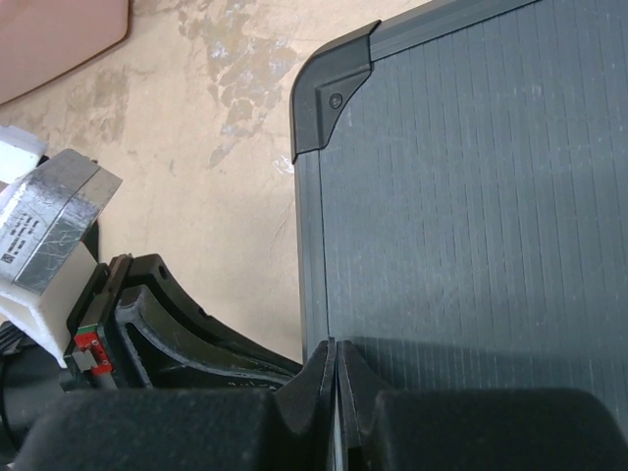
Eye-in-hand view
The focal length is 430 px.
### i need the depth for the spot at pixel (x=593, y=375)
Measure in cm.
10.9 cm

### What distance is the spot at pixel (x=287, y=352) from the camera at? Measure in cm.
30.3 cm

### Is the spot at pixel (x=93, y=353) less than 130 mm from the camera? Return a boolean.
false

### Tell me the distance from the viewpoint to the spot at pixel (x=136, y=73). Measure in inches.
17.5 in

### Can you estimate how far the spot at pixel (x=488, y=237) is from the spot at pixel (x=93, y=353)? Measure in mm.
152 mm

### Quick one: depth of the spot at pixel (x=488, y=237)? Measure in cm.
12.7 cm

